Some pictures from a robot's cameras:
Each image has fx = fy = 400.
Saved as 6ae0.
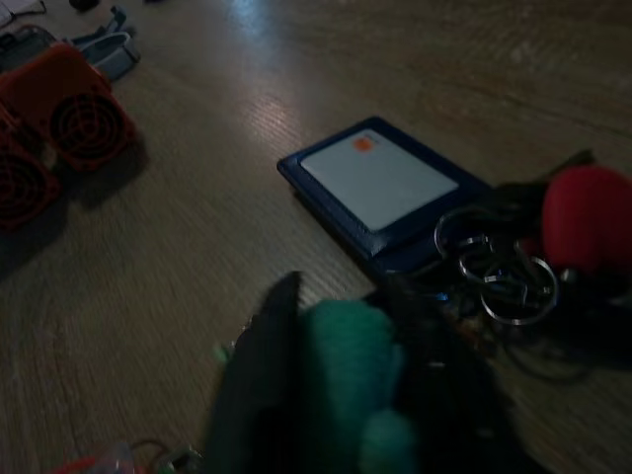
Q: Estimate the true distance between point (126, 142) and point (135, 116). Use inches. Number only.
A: 1.9
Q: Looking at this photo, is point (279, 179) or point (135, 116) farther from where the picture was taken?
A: point (135, 116)
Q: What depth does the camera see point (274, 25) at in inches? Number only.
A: 14.7
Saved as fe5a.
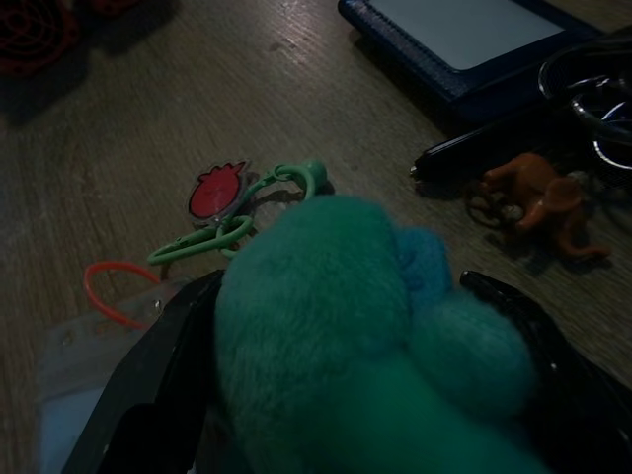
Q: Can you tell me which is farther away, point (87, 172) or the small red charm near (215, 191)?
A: point (87, 172)
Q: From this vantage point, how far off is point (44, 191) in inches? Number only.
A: 7.9
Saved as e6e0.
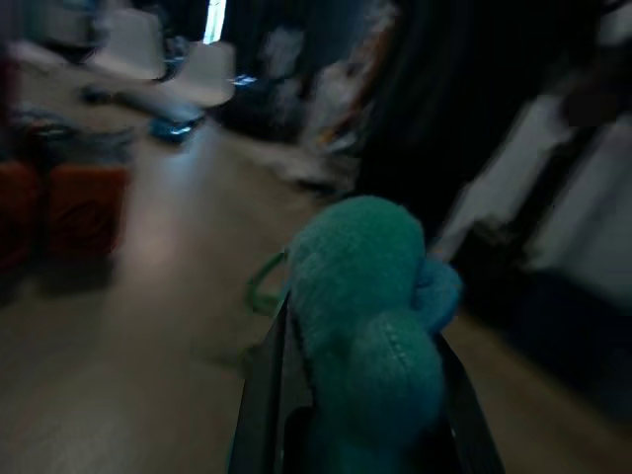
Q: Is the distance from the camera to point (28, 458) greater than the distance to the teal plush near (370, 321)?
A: Yes.
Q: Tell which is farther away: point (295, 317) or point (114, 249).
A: point (114, 249)
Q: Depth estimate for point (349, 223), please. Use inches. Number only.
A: 3.4
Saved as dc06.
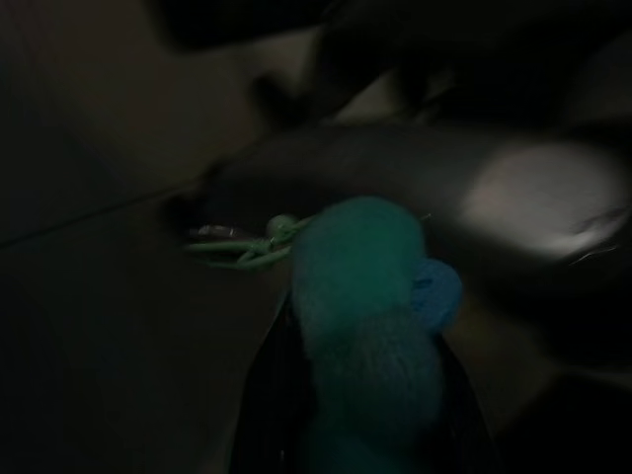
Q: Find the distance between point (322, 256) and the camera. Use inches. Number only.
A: 2.9
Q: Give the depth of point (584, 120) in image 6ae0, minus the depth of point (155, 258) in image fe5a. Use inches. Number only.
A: 1.5
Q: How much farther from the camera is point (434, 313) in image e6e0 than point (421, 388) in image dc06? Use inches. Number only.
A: 0.8
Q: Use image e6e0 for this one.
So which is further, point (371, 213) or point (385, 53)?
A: point (385, 53)
